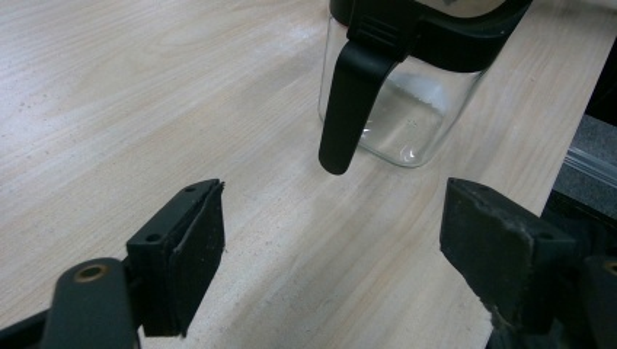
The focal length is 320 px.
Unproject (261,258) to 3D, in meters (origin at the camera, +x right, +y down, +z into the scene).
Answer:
(-0.021, 0.037, 0.141)

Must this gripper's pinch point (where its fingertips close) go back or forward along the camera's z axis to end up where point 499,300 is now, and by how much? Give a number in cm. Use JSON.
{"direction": "back", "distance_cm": 4.1}

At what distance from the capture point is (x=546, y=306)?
65 millimetres

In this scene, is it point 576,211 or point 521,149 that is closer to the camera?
point 521,149

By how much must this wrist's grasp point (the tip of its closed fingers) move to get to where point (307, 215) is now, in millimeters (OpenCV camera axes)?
(-10, 13, 41)

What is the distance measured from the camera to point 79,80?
0.641 ft

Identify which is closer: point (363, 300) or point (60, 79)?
point (363, 300)

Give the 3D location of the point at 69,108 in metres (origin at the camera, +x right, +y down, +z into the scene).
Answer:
(-0.139, -0.039, 0.182)

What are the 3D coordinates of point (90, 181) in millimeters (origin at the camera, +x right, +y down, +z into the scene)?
(-108, 3, 156)

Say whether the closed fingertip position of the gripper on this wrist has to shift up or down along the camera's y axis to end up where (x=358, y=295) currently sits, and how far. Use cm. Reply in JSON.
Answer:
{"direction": "down", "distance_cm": 4.4}

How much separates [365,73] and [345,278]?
0.086m

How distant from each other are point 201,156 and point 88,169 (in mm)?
56

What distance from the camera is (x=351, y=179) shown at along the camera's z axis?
0.170 meters

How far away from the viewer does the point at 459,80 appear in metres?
0.126

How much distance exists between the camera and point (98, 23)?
232 mm

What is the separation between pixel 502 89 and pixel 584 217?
0.275 meters

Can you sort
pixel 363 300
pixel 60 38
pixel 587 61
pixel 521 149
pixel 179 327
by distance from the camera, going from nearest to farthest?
pixel 179 327
pixel 363 300
pixel 521 149
pixel 60 38
pixel 587 61

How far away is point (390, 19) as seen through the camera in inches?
4.05

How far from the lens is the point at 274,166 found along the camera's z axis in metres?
0.170

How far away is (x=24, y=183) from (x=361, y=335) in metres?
0.171

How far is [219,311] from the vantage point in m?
0.126

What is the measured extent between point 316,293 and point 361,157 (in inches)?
3.13

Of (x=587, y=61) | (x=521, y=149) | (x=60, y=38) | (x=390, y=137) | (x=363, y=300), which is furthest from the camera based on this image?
(x=587, y=61)

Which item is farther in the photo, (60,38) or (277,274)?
(60,38)

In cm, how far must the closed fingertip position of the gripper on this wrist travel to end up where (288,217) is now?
4.6

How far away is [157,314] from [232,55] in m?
0.194

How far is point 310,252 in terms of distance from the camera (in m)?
0.144
